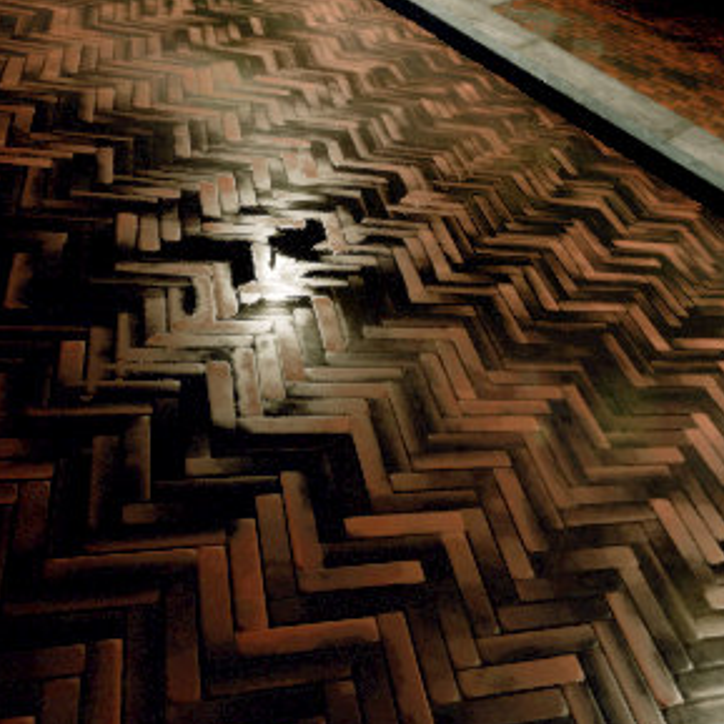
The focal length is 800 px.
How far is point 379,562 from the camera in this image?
2.27m

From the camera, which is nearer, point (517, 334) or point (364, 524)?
point (364, 524)

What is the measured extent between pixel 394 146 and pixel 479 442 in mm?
2366

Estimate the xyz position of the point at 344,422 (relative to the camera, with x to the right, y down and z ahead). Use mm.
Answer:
(-44, 199, 2697)

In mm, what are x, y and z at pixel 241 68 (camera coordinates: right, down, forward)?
(-702, -1791, 5038)

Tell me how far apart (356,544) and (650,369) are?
1.61 meters

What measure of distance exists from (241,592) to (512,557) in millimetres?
781

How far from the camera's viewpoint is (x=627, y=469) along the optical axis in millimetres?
2723

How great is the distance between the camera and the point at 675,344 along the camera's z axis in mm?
3422

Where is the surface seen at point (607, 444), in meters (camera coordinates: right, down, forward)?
(0.90, 0.30, 2.81)

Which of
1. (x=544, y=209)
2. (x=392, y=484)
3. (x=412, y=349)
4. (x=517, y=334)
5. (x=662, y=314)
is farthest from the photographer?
(x=544, y=209)

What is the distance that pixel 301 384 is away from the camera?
111 inches

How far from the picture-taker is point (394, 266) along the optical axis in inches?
139

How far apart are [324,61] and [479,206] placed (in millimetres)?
1948

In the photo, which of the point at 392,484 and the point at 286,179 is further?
the point at 286,179

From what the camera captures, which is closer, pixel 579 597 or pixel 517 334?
pixel 579 597

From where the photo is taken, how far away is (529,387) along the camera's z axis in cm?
301

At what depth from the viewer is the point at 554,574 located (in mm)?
2321

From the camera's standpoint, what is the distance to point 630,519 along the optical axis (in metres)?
2.54

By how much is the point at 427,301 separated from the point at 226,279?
0.81 m

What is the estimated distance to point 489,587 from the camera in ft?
7.39

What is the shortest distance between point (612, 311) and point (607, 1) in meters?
6.23

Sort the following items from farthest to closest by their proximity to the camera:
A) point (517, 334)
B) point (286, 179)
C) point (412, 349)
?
point (286, 179), point (517, 334), point (412, 349)
